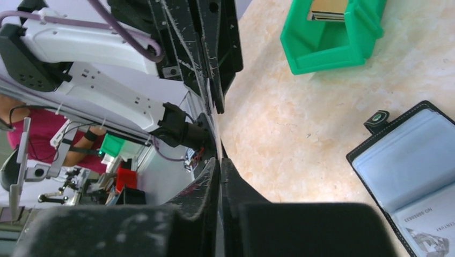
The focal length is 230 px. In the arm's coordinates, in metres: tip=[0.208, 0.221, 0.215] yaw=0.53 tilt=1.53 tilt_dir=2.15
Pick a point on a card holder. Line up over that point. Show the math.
Card holder: pixel (402, 161)
Going straight down, the gripper lands at: (367, 218)
Gap right in the image ~ 0.057 m
Gap up in the image ~ 0.041 m
Image right, in the arm's axes = (cos(yaw), sin(yaw)) = (cos(0.53), sin(0.53)) = (0.863, 0.506)
Image up, in the arm's axes = (-sin(yaw), cos(yaw)) = (-0.506, 0.863)
Move = gap right * image right + gap up * image up = 0.057 * (0.863, 0.506) + 0.041 * (-0.506, 0.863) = (0.028, 0.064) m
Goal = tip + move = (0.208, 0.221) + (0.028, 0.064) = (0.236, 0.285) m
Length of the move = sqrt(0.028**2 + 0.064**2) = 0.070 m
Lined up before moving (within 0.02 m)? 0.070 >= 0.02, so no
